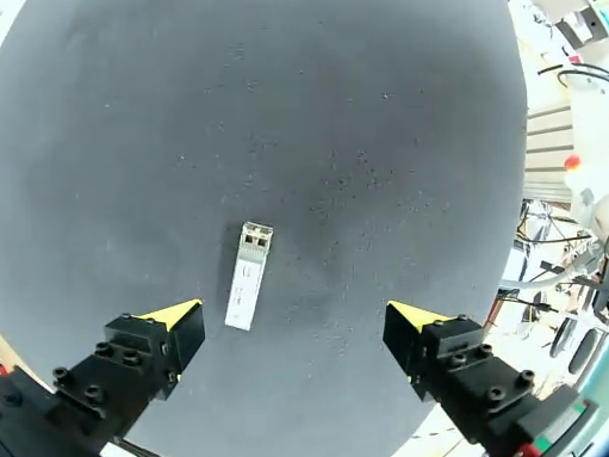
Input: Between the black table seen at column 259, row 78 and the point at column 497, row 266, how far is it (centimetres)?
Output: 19.4 centimetres
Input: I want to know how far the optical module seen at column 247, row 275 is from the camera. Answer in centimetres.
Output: 11.7 centimetres
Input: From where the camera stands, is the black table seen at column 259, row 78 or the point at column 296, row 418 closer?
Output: the black table seen at column 259, row 78
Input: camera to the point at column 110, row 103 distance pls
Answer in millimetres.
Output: 105 millimetres
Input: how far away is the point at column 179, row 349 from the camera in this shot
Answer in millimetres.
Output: 79 millimetres
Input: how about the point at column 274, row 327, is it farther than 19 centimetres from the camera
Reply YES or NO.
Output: NO
